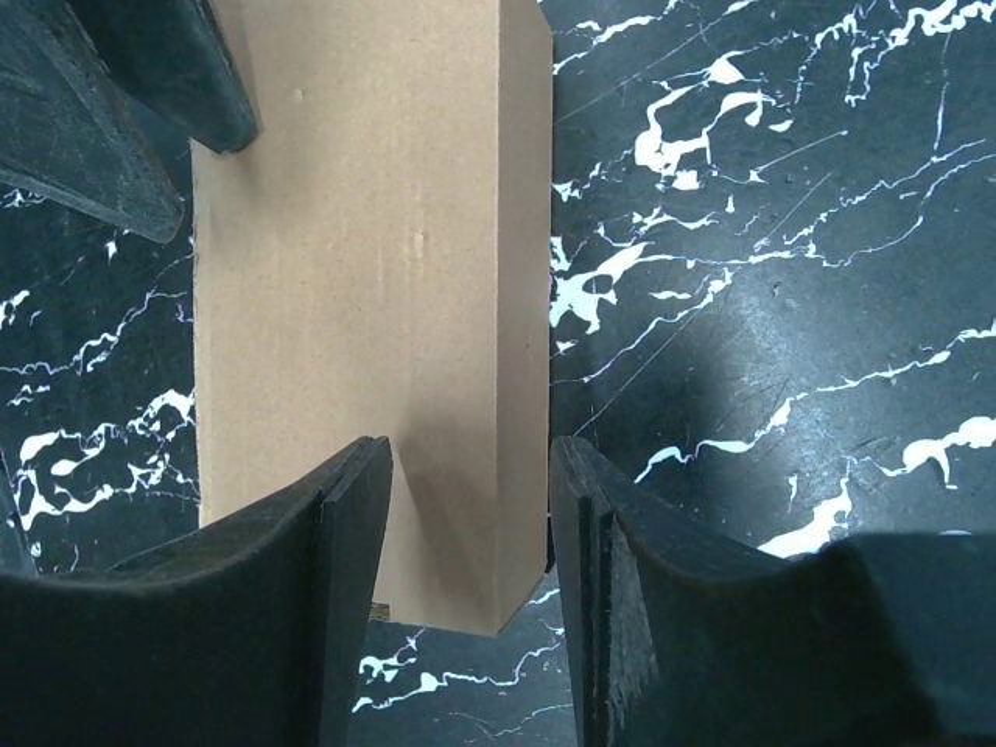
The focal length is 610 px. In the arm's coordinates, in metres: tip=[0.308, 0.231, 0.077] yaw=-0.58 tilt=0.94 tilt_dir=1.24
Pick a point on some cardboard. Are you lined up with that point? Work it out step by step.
Cardboard: at (371, 265)
Where the gripper would land if it went straight down: (475, 445)
Error right in the picture ~ -0.029 m
Error up in the picture ~ 0.048 m
Picture right, in the arm's axes = (cos(yaw), sin(yaw)) = (cos(-0.58), sin(-0.58)) = (0.836, -0.548)
Picture up, in the arm's axes = (-sin(yaw), cos(yaw)) = (0.548, 0.836)
Move = error right * picture right + error up * picture up = -0.029 * (0.836, -0.548) + 0.048 * (0.548, 0.836) = (0.002, 0.056) m
Target = tip + move = (0.308, 0.231) + (0.002, 0.056) = (0.310, 0.287) m
Length of the move = sqrt(0.002**2 + 0.056**2) = 0.056 m
Lined up (within 0.02 m)? 0.056 >= 0.02, so no
